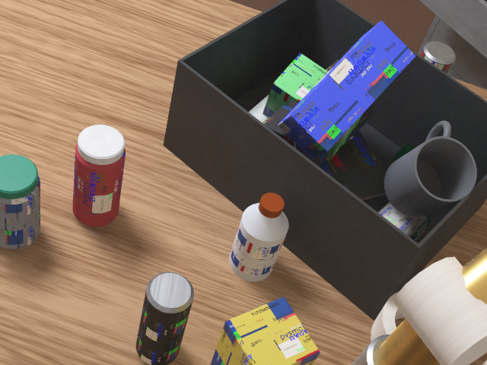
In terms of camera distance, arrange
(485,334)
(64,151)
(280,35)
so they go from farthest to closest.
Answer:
1. (280,35)
2. (64,151)
3. (485,334)

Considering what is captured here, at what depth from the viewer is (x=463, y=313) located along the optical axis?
1.691ft

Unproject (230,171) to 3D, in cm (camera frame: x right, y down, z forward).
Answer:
(-1.7, -1.5, 111.1)

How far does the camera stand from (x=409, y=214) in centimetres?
108.1

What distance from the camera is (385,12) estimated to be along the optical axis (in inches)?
101.80

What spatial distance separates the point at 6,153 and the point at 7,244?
169 millimetres

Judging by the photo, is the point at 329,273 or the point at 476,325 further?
the point at 329,273

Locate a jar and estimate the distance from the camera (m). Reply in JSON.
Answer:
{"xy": [98, 175], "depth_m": 0.987}

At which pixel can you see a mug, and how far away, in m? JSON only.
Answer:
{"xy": [435, 172], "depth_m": 1.111}

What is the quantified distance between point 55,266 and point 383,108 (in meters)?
0.568

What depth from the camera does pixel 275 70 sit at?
1329mm

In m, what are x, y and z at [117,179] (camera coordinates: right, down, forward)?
(-0.160, -0.004, 1.012)

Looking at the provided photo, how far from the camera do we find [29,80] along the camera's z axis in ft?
4.019

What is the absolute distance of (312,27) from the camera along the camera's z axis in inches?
50.41

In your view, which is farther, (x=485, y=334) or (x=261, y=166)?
(x=261, y=166)

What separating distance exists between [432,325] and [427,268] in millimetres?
37

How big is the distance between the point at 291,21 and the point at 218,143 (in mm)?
279

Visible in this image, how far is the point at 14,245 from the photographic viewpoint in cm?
101.5

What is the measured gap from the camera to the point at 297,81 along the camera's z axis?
1124mm
